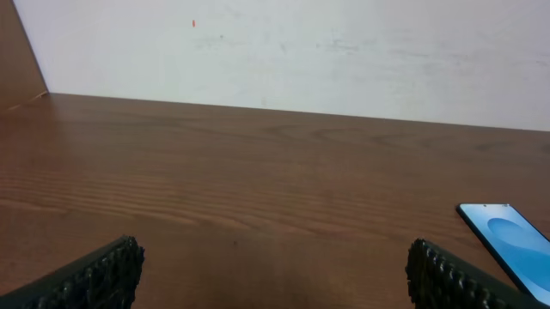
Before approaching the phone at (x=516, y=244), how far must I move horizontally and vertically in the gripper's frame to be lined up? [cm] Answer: Right: 27.0 cm and down: 15.6 cm
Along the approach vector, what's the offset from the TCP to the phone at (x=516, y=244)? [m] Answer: 0.165 m
